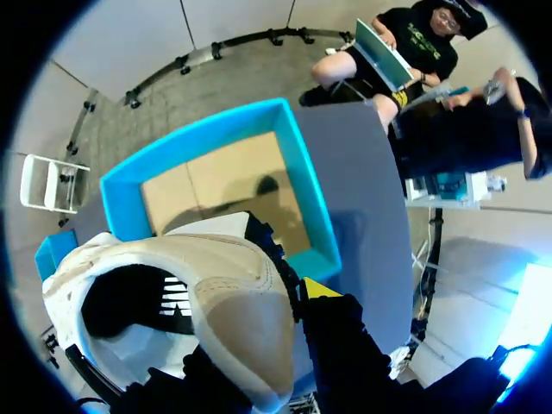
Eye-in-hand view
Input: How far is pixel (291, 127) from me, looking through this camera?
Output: It's roughly 262 mm from the lens.
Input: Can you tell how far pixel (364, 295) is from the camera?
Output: Somewhere near 460 mm.
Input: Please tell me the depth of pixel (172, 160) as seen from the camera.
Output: It's 306 mm away.
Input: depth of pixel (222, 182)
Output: About 371 mm.
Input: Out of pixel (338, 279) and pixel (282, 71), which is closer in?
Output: That would be pixel (338, 279).
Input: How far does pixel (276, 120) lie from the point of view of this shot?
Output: Depth: 322 mm.
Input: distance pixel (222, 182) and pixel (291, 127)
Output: approx 194 mm
